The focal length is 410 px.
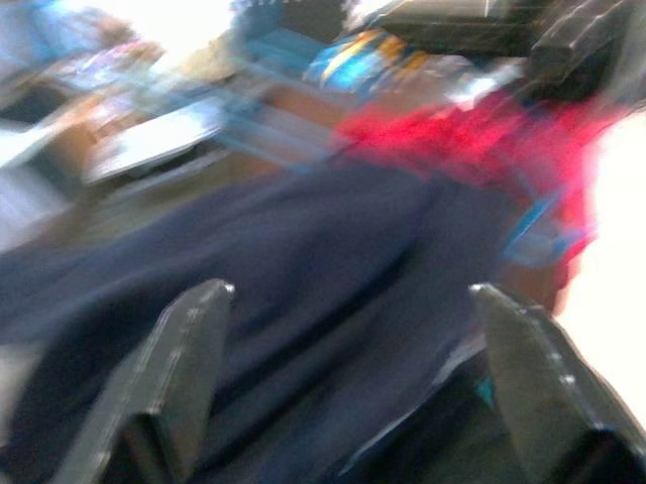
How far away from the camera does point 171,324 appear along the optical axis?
0.08 metres

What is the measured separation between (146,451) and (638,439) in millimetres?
77

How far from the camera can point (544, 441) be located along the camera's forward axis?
75 mm

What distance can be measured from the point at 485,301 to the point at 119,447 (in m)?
0.09

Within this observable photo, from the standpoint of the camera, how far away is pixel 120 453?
2.43 inches

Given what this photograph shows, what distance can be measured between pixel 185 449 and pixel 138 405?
0.02 m

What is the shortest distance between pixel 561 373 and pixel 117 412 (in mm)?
76

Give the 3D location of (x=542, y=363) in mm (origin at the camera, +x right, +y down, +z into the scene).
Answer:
(42, 24, 78)

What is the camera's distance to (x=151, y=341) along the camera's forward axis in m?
0.08

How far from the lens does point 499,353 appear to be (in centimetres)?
9.5

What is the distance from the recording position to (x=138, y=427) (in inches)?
2.55

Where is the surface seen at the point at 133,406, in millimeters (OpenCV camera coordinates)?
(-31, 27, 65)

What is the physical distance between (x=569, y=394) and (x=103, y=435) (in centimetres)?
7.6

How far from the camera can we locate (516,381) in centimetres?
8.6

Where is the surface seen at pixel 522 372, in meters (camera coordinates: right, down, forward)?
(0.041, 0.028, 0.084)

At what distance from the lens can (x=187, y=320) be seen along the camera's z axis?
8.4cm

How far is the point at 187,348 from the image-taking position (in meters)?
0.08

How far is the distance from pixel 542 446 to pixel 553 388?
0.038 ft
